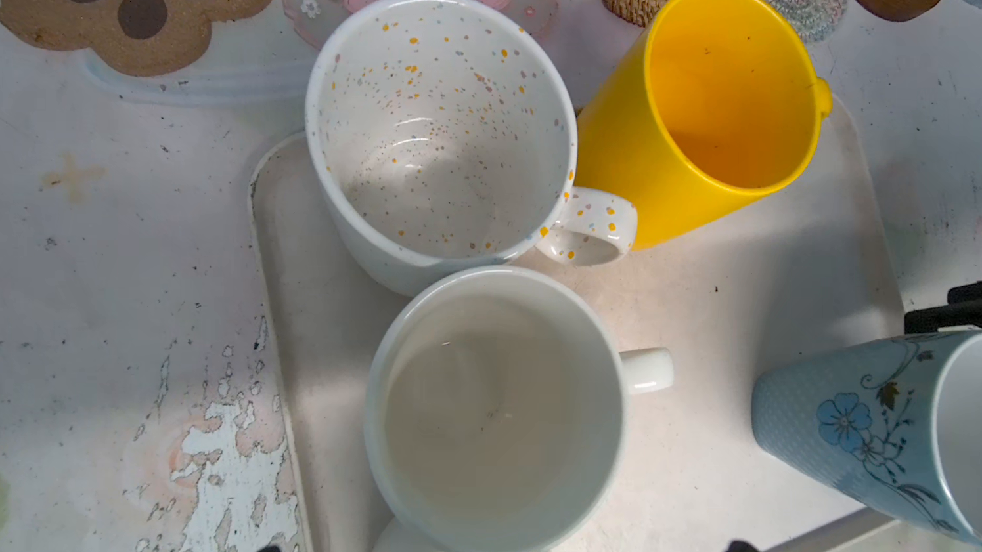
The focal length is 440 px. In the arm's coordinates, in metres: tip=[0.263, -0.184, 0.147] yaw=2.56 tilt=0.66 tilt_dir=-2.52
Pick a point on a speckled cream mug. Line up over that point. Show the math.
Speckled cream mug: pixel (441, 114)
Going straight down, the gripper lands at: (434, 440)
Gap right in the image ≈ -0.005 m
Gap up in the image ≈ 0.145 m
Image right, in the arm's axes = (cos(yaw), sin(yaw)) = (cos(2.56), sin(2.56)) = (-0.836, 0.549)
Image up, in the arm's axes = (-sin(yaw), cos(yaw)) = (-0.549, -0.836)
Move = gap right * image right + gap up * image up = -0.005 * (-0.836, 0.549) + 0.145 * (-0.549, -0.836) = (-0.075, -0.124) m
Target = tip + move = (0.263, -0.184) + (-0.075, -0.124) = (0.188, -0.308) m
Length of the move = sqrt((-0.075)^2 + (-0.124)^2) = 0.145 m
Lined up before moving (within 0.02 m)? 0.145 >= 0.02, so no
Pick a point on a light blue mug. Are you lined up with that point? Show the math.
Light blue mug: pixel (931, 423)
Going straight down, the gripper lands at: (434, 440)
Gap right in the image ≈ 0.173 m
Gap up in the image ≈ 0.015 m
Image right, in the arm's axes = (cos(yaw), sin(yaw)) = (cos(2.56), sin(2.56)) = (-0.836, 0.549)
Image up, in the arm's axes = (-sin(yaw), cos(yaw)) = (-0.549, -0.836)
Move = gap right * image right + gap up * image up = 0.173 * (-0.836, 0.549) + 0.015 * (-0.549, -0.836) = (-0.153, 0.082) m
Target = tip + move = (0.263, -0.184) + (-0.153, 0.082) = (0.110, -0.102) m
Length of the move = sqrt((-0.153)^2 + 0.082^2) = 0.174 m
Lined up (within 0.02 m)? 0.174 >= 0.02, so no
